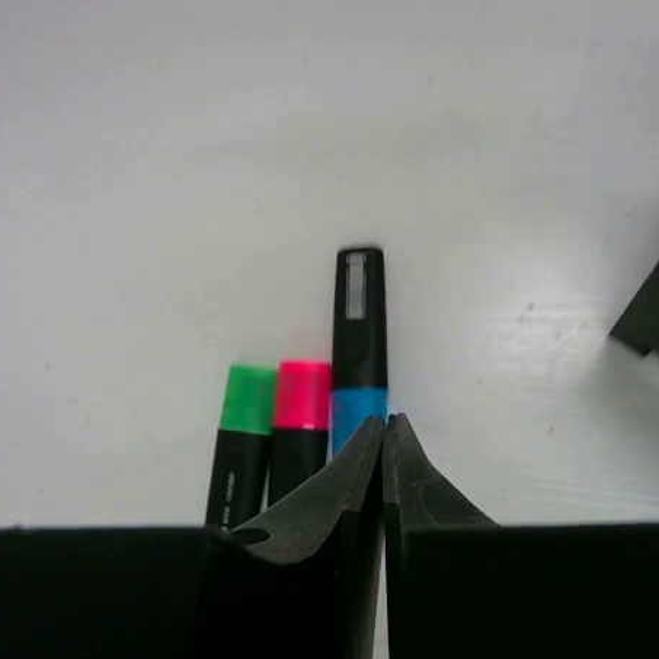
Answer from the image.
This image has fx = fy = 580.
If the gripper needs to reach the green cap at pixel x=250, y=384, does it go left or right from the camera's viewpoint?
Left.
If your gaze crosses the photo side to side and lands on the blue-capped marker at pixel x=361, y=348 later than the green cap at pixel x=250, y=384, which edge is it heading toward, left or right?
Right.
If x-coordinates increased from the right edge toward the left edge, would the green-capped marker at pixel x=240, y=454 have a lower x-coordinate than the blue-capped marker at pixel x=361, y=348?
No.
